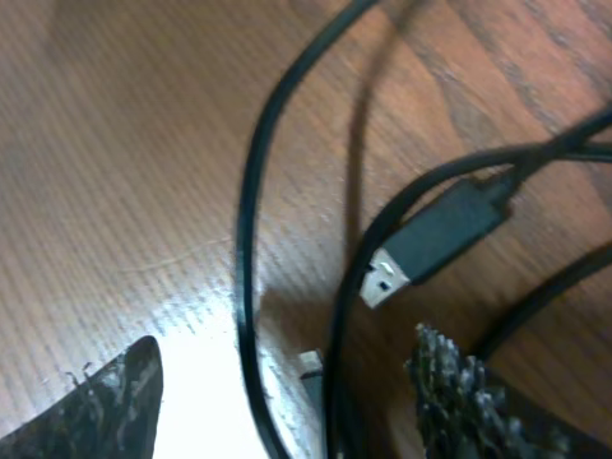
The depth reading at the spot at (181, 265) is 5.1 inches.
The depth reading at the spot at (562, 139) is 4.3 inches.
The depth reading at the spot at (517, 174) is 4.3 inches.
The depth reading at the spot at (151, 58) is 5.4 inches.
